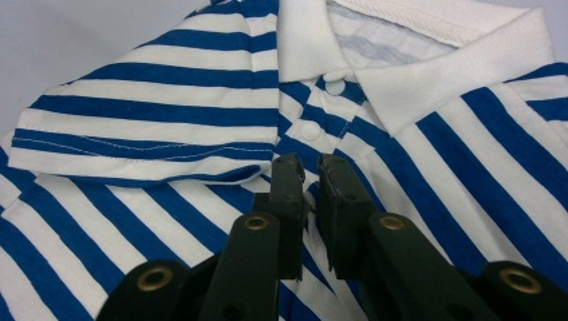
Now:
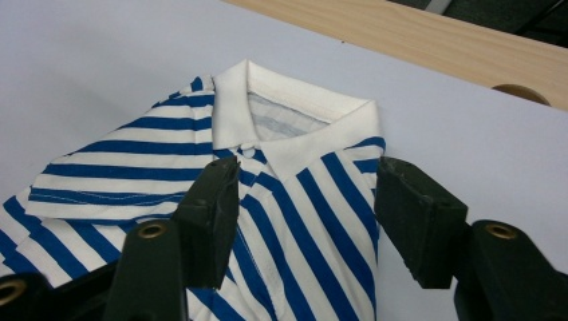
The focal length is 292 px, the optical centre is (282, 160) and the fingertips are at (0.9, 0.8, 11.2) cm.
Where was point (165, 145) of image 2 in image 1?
[208, 72]
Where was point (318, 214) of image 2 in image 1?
[464, 186]
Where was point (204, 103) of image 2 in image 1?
[264, 12]
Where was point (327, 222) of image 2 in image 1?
[485, 200]
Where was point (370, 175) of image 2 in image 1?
[564, 124]
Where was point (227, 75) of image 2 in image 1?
out of view
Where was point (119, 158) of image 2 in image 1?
[141, 90]
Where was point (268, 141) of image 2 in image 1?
[367, 69]
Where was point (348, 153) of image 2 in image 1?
[515, 88]
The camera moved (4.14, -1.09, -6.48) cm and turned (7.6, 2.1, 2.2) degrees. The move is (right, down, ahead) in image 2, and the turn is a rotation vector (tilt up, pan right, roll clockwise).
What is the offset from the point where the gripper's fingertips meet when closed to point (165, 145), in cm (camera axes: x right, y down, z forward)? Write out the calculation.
In image 1: (208, 72)
Lens distortion: small
Without the rotation = (208, 72) rotated by (-7.6, -2.1, -2.2) degrees = (196, 115)
Disparity in x = 196 − 165 = 31 px
Pixels from centre = 196 − 282 = -86 px
Depth = (focal length × move right − pixels from centre × move ahead) ÷ disparity = (292 × 4.14 − (-86) × (-6.48)) ÷ 31 = (1208.88 − 557.28) ÷ 31 = 651.6 ÷ 31 = 21.0 cm
Right of the camera = (x − centre x) × depth ÷ focal length = (165 − 282) × 21.0 ÷ 292 = -8.4 cm
Down from the camera = (y − centre y) × depth ÷ focal length = (145 − 160) × 21.0 ÷ 292 = -1.1 cm
From the fingertips = (right, down, depth) − fingertips = (-8.4, -1.1, 21.0) − (0.9, 0.8, 11.2) = (-9.3, -1.9, 9.8) cm
If I closed now, would that point be between the fingertips? no
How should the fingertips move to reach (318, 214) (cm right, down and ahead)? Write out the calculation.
In image 1: (464, 186)
Lens distortion: small
Without the rotation = (464, 186) rotated by (-7.6, -2.1, -2.2) degrees = (454, 218)
Disparity in x = 454 − 318 = 136 px
Pixels from centre = 454 − 282 = 172 px
Depth = (focal length × move right − pixels from centre × move ahead) ÷ disparity = (292 × 4.14 − 172 × (-6.48)) ÷ 136 = (1208.88 − (-1114.56)) ÷ 136 = 2323.44 ÷ 136 = 17.1 cm
Right of the camera = (x − centre x) × depth ÷ focal length = (318 − 282) × 17.1 ÷ 292 = 2.1 cm
Down from the camera = (y − centre y) × depth ÷ focal length = (214 − 160) × 17.1 ÷ 292 = 3.2 cm
From the fingertips = (right, down, depth) − fingertips = (2.1, 3.2, 17.1) − (0.9, 0.8, 11.2) = (1.2, 2.4, 5.9) cm
If I closed now, would that point be between the fingertips? no
